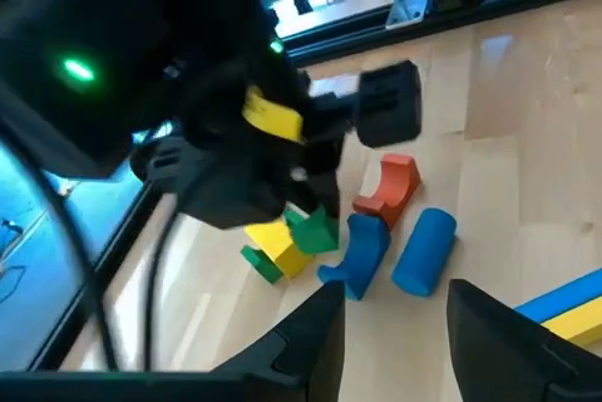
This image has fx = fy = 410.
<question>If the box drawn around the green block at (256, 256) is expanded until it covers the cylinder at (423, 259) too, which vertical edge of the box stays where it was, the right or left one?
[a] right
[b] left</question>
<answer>b</answer>
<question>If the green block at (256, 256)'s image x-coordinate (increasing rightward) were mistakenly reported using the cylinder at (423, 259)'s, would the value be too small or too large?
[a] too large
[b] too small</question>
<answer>a</answer>
